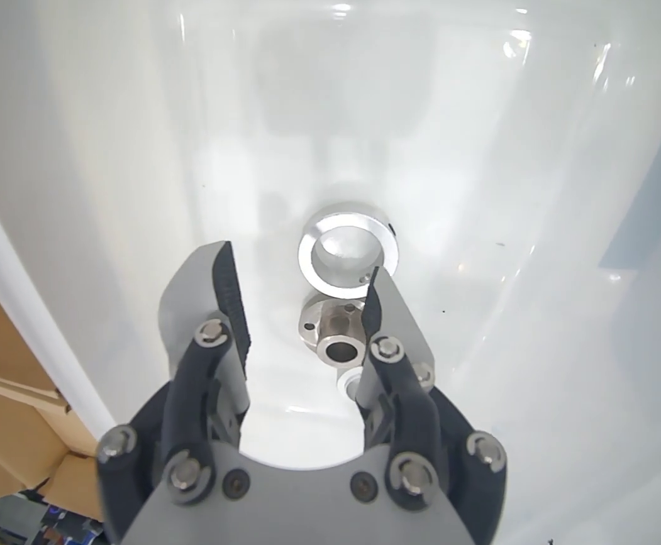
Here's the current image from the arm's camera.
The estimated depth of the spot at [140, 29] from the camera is 11.4 cm.
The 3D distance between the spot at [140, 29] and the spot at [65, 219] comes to 10.3 cm.
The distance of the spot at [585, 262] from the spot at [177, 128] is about 21.3 cm.
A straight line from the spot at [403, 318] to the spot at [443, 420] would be 3.5 cm long.
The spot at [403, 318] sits 10.7 cm from the camera.
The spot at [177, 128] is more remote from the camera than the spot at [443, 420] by 5.4 cm.
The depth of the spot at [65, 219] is 14.5 cm.
